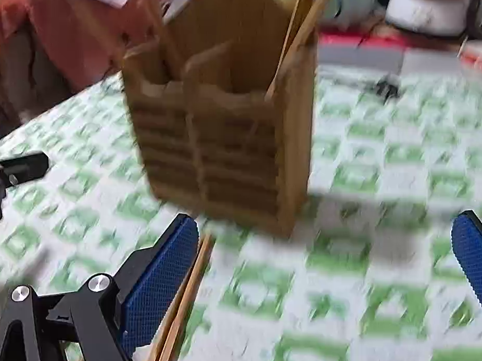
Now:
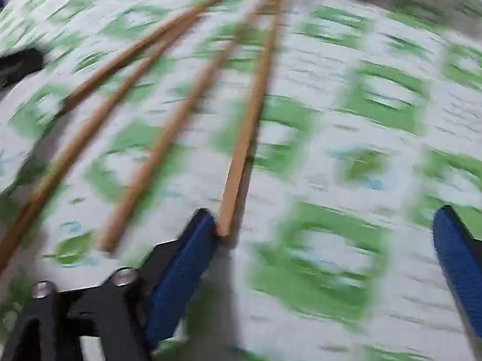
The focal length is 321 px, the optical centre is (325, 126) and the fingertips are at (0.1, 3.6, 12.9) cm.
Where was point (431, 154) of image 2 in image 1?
out of view
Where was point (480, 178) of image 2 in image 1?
out of view
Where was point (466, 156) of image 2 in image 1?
out of view
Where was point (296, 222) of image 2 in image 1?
out of view
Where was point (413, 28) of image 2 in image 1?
[334, 277]
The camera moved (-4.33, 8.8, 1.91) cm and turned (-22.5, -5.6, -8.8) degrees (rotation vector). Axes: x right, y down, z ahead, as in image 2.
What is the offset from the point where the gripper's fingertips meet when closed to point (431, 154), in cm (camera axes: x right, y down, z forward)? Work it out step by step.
Match in image 1: out of view, so can't triangulate
Estimated depth ≈ 14.7 cm
Right of the camera = (x − centre x) × depth ÷ focal length = (431 − 325) × 14.7 ÷ 321 = 4.9 cm
Down from the camera = (y − centre y) × depth ÷ focal length = (154 − 126) × 14.7 ÷ 321 = 1.3 cm
Offset = (right, down, depth) − fingertips = (4.9, 1.3, 14.7) − (0.1, 3.6, 12.9) = (4.8, -2.3, 1.8) cm
If I closed now, would that point be between the fingertips? no
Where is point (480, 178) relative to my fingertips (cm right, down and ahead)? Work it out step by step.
Match in image 1: out of view, so can't triangulate
Estimated depth ≈ 13.9 cm
Right of the camera ≈ 7.4 cm
Down from the camera ≈ 2.4 cm
Offset = (right, down, depth) − fingertips = (7.4, 2.4, 13.9) − (0.1, 3.6, 12.9) = (7.3, -1.2, 1.0) cm
If I closed now, would that point be between the fingertips? no
